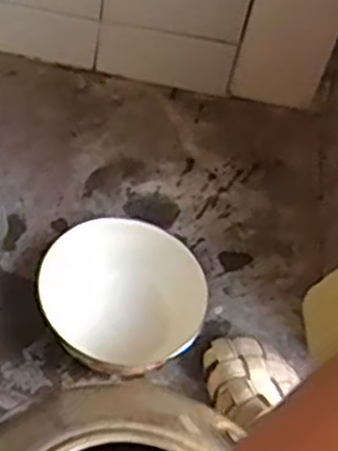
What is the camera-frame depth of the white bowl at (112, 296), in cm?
85.4
